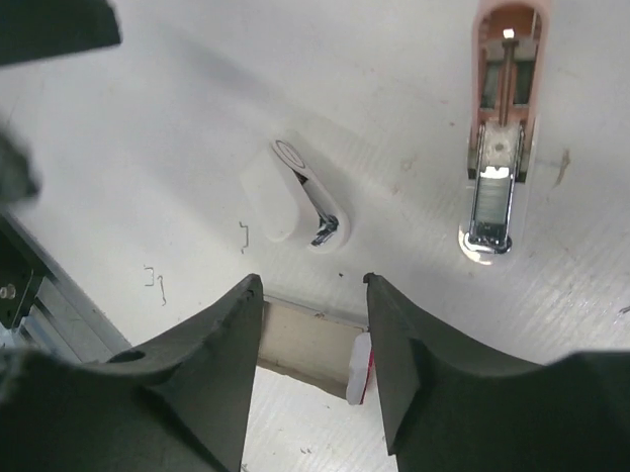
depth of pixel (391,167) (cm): 20
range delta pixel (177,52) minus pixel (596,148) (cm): 11
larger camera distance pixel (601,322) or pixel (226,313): pixel (601,322)
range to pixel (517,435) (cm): 5
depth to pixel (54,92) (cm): 33
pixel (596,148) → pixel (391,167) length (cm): 9
